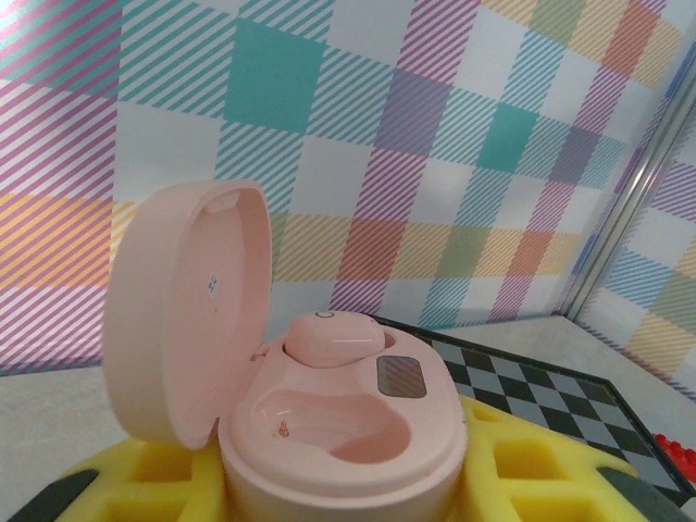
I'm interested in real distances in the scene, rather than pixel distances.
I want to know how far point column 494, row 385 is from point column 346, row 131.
33.8 cm.
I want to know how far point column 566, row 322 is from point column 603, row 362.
12.8 cm.
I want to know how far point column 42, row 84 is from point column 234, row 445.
37.6 cm.
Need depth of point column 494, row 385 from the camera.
50.0 cm.
